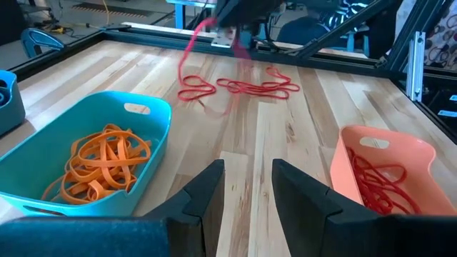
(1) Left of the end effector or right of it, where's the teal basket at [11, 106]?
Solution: Left
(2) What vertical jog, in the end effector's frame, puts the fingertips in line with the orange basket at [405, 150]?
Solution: 0.057 m down
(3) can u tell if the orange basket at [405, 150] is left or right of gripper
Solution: Right
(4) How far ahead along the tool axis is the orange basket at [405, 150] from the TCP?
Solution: ~0.145 m
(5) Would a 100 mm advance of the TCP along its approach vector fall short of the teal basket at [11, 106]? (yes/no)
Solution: Yes
